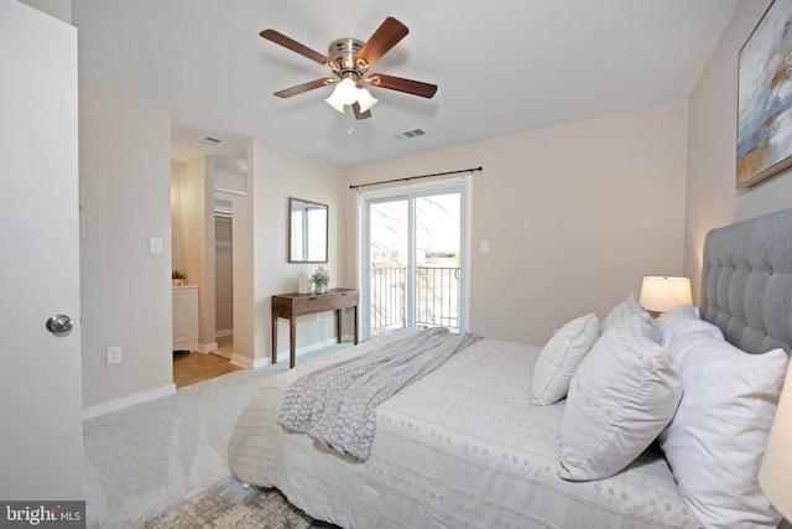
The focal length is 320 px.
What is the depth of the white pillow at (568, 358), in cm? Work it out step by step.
Edge pixels: (586, 314), (536, 405)
True size ≈ 44.3 cm
Apparent size = sqrt((586 - 536)^2 + (405 - 314)^2) = 104 px
Depth = focal length * true size / apparent size = 320 * 44.3 / 104 = 136.3 cm
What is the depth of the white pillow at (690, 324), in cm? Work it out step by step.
Edge pixels: (661, 339), (721, 331)
True size ≈ 26.9 cm
Apparent size = sqrt((721 - 661)^2 + (339 - 331)^2) = 61 px
Depth = focal length * true size / apparent size = 320 * 26.9 / 61 = 141.1 cm
